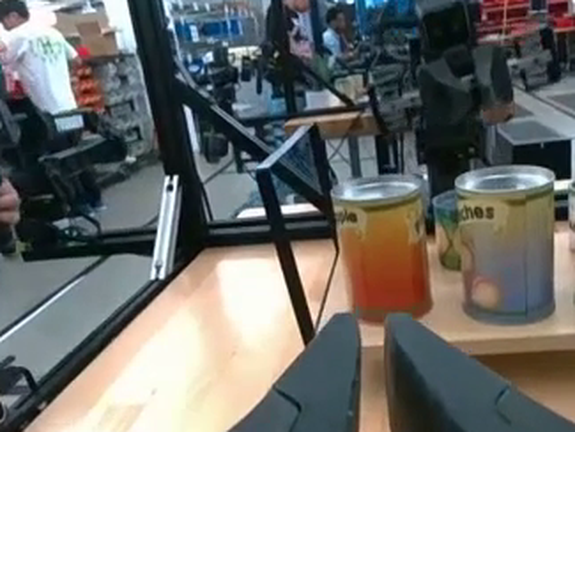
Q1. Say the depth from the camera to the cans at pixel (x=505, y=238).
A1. About 37.8 cm.

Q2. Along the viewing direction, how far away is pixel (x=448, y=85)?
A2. Roughly 53.1 cm.

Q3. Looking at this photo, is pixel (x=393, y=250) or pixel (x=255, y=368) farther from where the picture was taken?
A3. pixel (x=255, y=368)

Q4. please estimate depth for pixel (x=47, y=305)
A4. 280.6 cm from the camera.

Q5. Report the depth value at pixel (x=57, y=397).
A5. Its depth is about 49.5 cm.

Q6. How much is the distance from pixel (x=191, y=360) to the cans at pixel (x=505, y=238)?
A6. roughly 29.3 cm

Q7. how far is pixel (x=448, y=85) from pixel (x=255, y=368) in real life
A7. The distance is about 30.7 cm.

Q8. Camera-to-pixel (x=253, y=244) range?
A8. 79.9 cm or so.

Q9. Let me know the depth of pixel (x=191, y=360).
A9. That's 51.8 cm.

